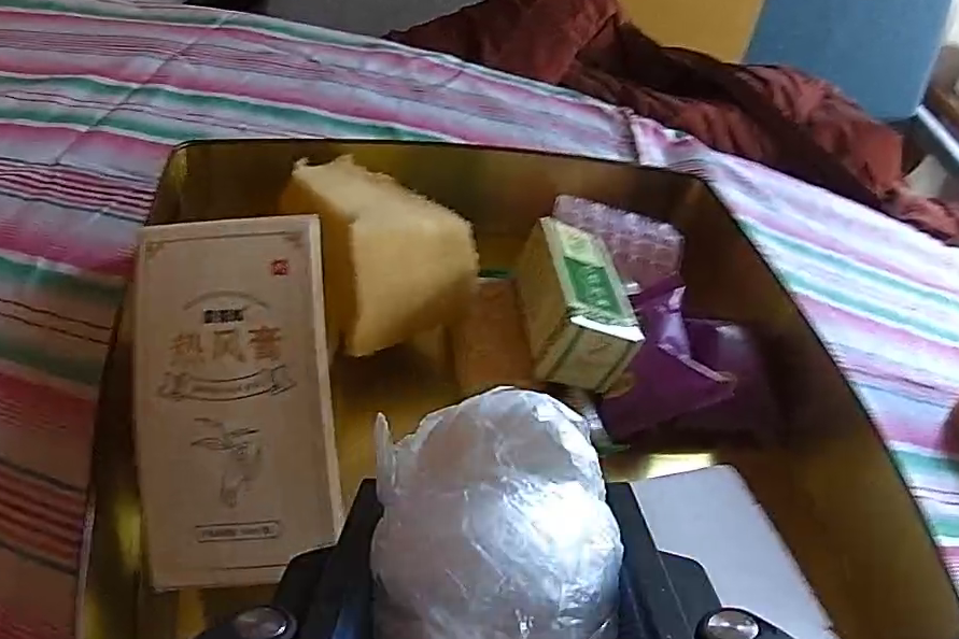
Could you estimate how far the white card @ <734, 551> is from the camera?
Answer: 0.211 m.
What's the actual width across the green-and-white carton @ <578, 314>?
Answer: 0.043 m.
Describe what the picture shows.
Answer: A gripper holds a shiny silver, foil-like object over a gold-coloured metal tin containing boxes, a yellow sponge-like piece and purple packaging, set on a striped cloth.
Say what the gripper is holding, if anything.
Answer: A rounded, shiny silver foil-like object
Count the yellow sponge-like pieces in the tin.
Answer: One
